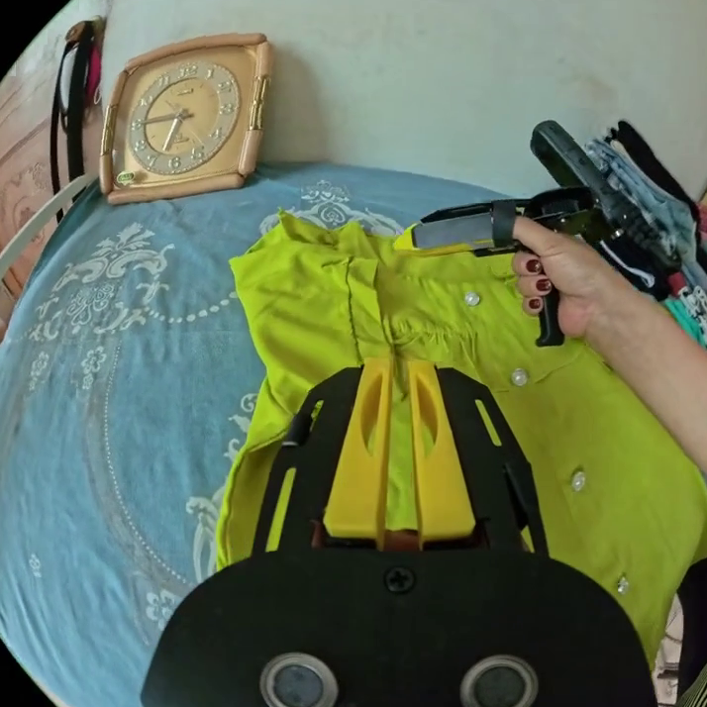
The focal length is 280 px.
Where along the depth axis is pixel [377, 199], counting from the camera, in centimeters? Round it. 51 cm
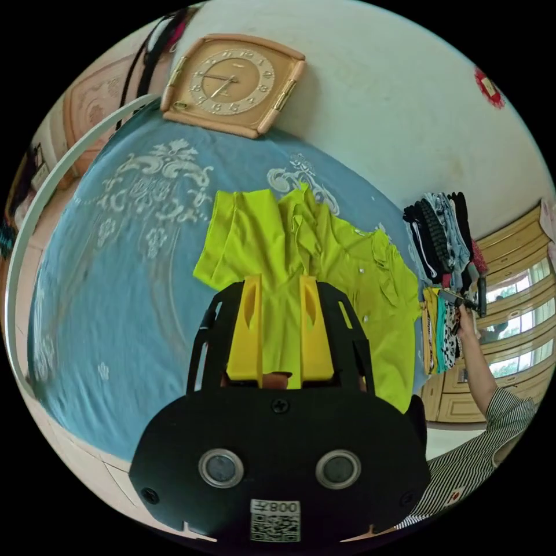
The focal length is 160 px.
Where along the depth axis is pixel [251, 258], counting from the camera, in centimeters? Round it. 27 cm
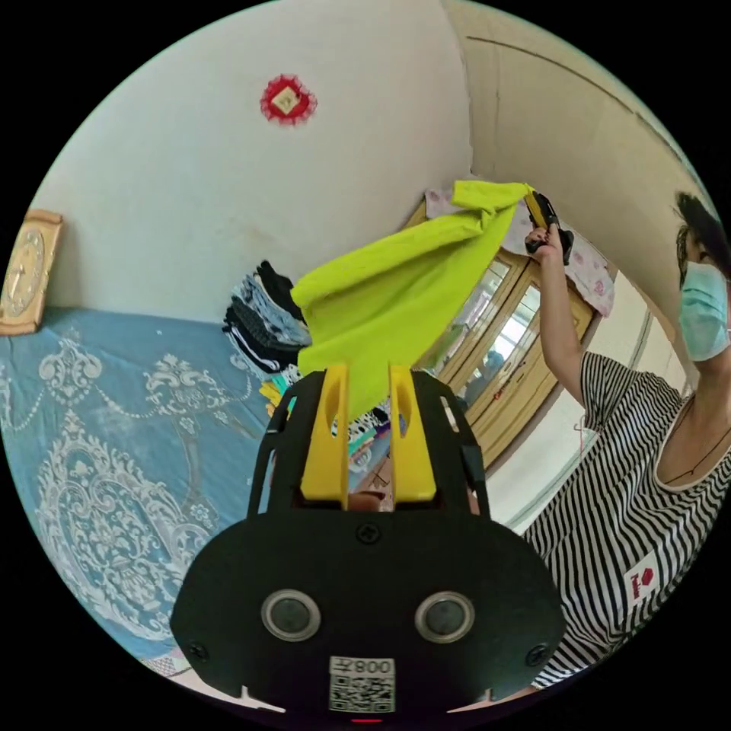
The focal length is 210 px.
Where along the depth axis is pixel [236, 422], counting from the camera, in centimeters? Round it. 56 cm
